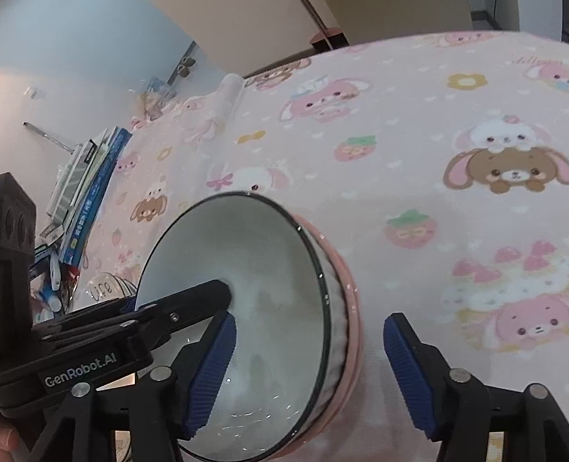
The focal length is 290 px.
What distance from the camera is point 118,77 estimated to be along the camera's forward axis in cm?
219.8

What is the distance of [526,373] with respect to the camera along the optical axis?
0.323ft

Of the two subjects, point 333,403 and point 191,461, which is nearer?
point 333,403

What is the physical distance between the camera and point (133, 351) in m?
0.094

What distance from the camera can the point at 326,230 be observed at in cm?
20.0

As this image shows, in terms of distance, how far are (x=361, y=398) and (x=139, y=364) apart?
119 millimetres

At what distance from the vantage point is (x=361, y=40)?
3.101 feet

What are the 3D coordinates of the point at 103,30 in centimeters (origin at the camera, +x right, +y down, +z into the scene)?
(-182.6, -198.5, 194.3)

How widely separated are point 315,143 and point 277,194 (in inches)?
2.13

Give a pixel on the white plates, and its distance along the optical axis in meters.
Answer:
[108, 290], 0.268 meters

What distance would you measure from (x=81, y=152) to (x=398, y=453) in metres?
0.675

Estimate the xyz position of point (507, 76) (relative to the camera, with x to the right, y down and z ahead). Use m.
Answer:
(0.180, -0.132, 0.162)

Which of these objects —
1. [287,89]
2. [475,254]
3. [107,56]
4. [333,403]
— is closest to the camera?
[333,403]

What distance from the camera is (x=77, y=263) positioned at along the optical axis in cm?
45.5

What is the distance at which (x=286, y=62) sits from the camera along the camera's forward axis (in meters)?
1.582

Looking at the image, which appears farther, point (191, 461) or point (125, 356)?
point (191, 461)

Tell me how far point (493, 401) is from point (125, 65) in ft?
10.568

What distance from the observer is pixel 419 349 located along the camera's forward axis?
8.0cm

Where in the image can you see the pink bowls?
(349, 304)
